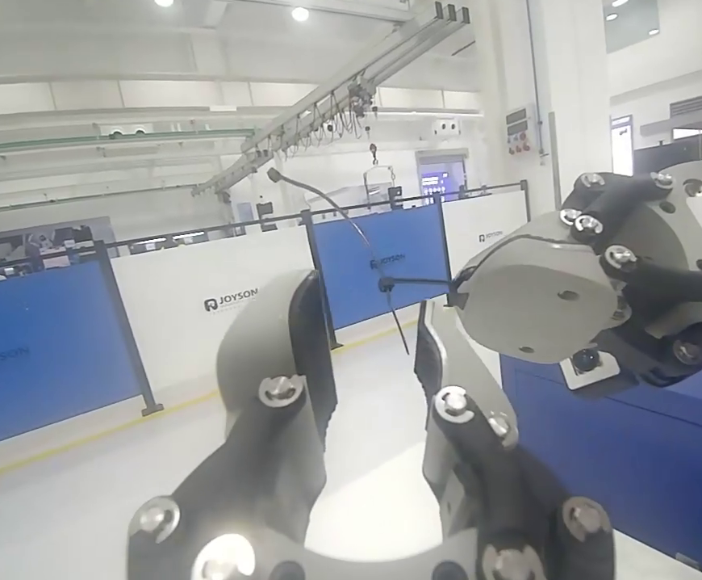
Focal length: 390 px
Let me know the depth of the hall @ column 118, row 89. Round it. About 4.7 m
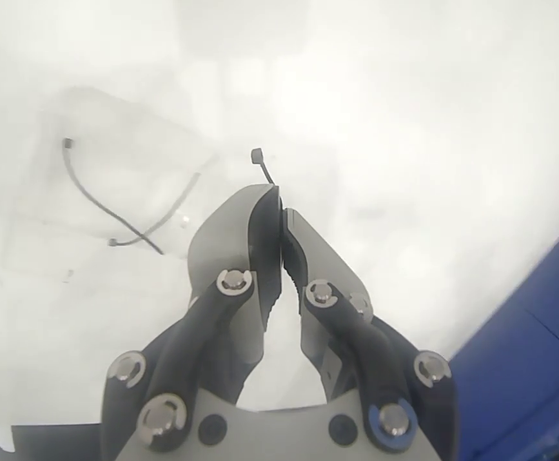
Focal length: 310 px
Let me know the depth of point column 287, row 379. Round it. About 0.4 m
